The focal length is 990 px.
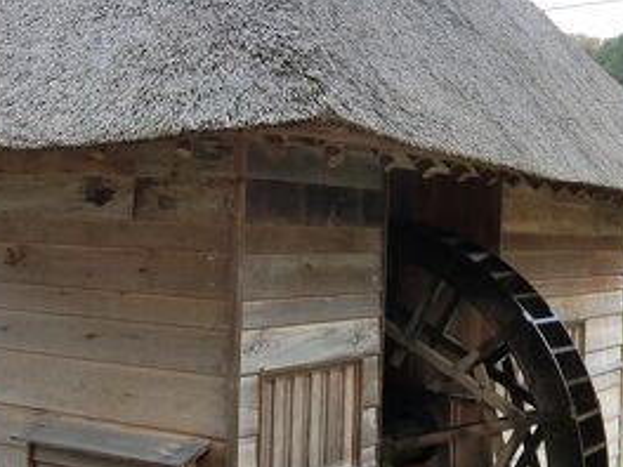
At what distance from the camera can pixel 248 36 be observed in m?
4.19

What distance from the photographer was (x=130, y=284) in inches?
191

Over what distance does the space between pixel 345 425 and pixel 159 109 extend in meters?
2.34

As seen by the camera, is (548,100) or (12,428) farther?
(548,100)

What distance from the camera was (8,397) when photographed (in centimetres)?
526

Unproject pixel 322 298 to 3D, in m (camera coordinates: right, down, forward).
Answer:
(0.05, 0.34, 5.31)

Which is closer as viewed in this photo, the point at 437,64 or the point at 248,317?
the point at 248,317

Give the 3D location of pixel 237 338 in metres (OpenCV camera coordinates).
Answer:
(-0.35, 0.49, 4.59)

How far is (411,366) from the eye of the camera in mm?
7265

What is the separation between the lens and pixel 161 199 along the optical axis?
4.80m

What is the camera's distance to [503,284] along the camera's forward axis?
6735 millimetres

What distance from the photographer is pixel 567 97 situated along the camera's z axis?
8.50 meters

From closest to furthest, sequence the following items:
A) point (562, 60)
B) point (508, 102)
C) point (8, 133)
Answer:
point (8, 133) → point (508, 102) → point (562, 60)

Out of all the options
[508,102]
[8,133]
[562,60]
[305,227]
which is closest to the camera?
[8,133]

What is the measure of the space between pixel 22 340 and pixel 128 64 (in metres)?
1.76

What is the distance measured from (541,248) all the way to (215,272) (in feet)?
14.8

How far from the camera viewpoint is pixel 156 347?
4779 mm

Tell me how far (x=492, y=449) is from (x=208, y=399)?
3506 mm

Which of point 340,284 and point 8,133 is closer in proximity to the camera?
point 8,133

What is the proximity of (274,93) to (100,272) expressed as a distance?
158 cm

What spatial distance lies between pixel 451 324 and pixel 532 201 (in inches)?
53.4

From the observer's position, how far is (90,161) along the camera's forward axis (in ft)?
16.3

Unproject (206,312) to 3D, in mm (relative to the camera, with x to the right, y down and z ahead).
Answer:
(-498, 373, 4666)
